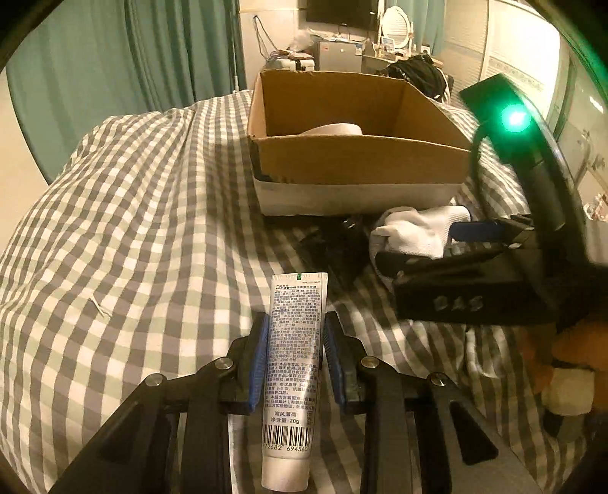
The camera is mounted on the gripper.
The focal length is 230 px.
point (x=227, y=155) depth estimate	28 centimeters.
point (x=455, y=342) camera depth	15 centimeters.
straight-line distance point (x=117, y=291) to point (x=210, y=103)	45 centimeters.
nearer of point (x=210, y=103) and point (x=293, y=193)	Point (x=293, y=193).
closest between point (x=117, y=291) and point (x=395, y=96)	Point (x=117, y=291).
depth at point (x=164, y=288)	13 centimeters.
